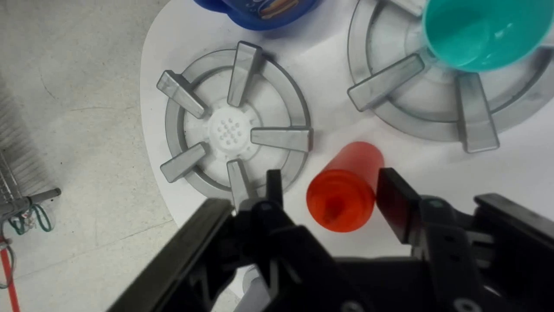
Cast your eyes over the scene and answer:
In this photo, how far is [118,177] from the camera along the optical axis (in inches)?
35.97

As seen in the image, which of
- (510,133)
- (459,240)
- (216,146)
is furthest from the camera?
(216,146)

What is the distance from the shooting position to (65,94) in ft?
3.027

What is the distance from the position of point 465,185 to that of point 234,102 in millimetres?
179

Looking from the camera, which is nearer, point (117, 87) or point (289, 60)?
point (289, 60)

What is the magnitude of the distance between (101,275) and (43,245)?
25.8 centimetres

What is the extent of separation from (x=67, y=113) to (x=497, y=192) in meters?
1.060

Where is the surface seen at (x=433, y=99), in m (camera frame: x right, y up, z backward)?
(0.107, 0.039, -0.216)

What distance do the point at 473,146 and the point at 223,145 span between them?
181 mm

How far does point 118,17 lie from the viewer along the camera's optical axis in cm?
81.5

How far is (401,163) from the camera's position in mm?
236

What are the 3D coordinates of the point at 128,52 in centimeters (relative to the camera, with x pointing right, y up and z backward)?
(-38.4, 27.1, -82.5)

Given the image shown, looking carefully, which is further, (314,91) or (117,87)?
(117,87)

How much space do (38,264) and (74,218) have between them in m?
0.285

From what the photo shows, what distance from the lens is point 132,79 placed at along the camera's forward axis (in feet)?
2.746

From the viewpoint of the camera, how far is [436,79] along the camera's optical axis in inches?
8.32

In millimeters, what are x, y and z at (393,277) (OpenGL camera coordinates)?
(30, -32, -83)

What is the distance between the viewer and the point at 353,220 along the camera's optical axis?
6.12 inches

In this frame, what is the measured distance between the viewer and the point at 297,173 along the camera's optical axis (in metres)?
0.257

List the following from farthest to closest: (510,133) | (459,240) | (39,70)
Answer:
(39,70), (510,133), (459,240)

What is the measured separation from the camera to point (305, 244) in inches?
3.57

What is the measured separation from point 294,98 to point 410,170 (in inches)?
4.00

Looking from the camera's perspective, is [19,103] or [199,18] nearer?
[199,18]
